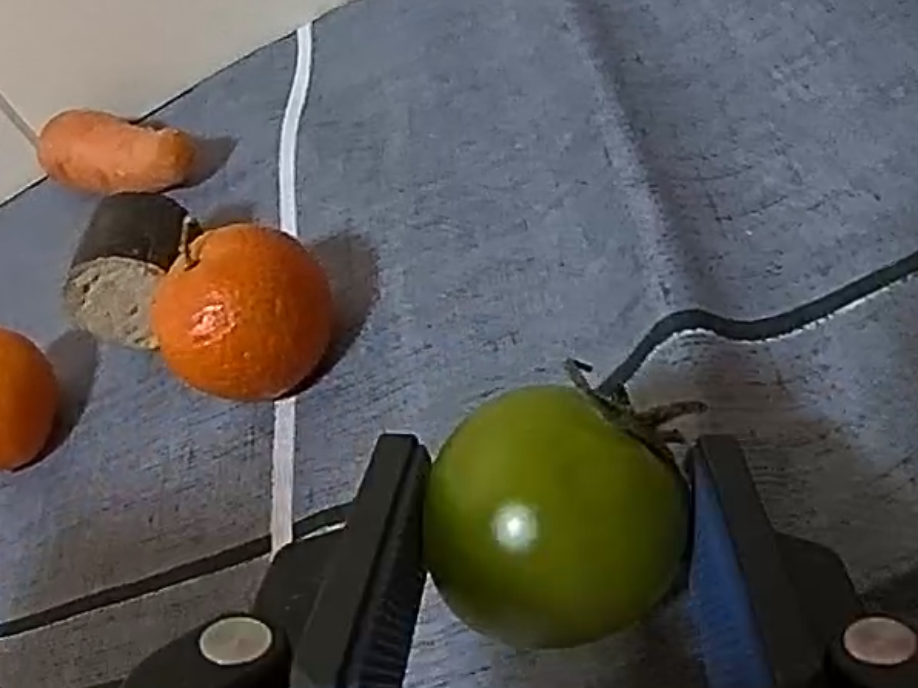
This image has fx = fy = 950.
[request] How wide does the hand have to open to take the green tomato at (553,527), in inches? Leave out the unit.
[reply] 1.2
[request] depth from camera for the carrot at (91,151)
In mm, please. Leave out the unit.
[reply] 295
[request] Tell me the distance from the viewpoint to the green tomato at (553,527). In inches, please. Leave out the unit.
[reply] 3.9
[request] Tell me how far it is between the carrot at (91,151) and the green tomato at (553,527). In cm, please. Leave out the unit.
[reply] 25.6
